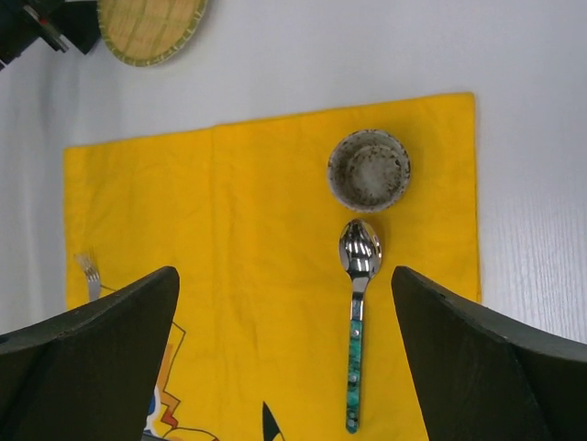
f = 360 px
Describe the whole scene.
A yellow cloth with a printed design near the bottom is spread on a pale surface, with a spoon, a small grey round container and a fork on it. A round woven-looking item sits beyond the cloth at the top, next to something dark. Two dark gripper fingers reach in from the lower left and right.
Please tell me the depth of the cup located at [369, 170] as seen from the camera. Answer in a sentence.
It's about 33.9 centimeters away.
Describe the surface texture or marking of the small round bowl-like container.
It has a mottled, speckled grey surface.
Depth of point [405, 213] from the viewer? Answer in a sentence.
The camera is 33.2 centimeters from point [405, 213].
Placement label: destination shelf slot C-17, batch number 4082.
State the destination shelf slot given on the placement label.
Shelf slot C-17.
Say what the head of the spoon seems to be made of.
The head of the spoon seems to be made of shiny metal.
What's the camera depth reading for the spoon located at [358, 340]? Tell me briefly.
About 34.4 centimeters from the camera.
